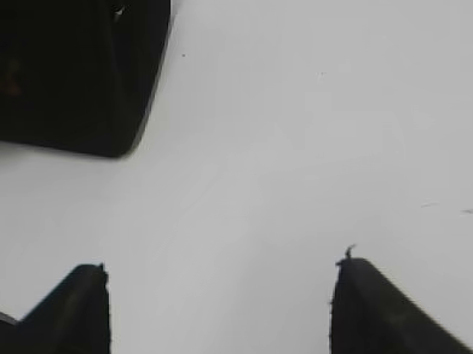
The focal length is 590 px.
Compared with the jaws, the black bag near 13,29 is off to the left.
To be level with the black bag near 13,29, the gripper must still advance two hundred thirty millimetres.
